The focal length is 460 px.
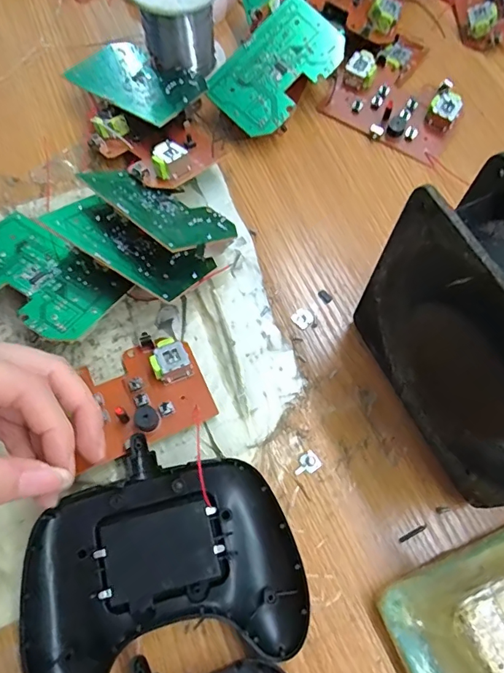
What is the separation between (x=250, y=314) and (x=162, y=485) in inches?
4.22

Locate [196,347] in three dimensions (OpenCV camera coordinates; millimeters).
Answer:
(-32, 6, 267)

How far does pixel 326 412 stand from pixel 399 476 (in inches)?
1.97

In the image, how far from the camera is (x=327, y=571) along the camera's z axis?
227 mm

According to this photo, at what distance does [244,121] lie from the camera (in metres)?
0.31

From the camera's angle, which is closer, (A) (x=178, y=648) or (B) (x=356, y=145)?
(A) (x=178, y=648)

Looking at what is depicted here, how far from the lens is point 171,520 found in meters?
0.22

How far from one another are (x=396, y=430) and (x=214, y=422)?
100 millimetres

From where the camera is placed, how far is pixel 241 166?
31.5 centimetres

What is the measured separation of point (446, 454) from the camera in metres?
0.24

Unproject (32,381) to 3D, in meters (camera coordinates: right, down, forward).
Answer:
(-0.087, 0.018, 0.186)

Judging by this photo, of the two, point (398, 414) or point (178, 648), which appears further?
point (398, 414)

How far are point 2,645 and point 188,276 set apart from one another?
0.649 feet

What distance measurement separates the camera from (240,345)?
26.7 centimetres

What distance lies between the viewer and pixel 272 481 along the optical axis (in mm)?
242

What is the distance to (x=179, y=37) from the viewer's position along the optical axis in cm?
30.9

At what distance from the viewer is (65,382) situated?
7.98 inches

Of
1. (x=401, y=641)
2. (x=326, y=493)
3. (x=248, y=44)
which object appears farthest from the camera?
(x=248, y=44)

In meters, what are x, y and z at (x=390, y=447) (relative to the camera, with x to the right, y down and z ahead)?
(0.075, 0.060, 0.249)

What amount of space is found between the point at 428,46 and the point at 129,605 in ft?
1.39

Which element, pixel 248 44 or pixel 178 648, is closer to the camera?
pixel 178 648

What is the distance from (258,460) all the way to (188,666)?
0.10 meters

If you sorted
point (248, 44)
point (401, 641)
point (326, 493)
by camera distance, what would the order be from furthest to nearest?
point (248, 44) → point (326, 493) → point (401, 641)
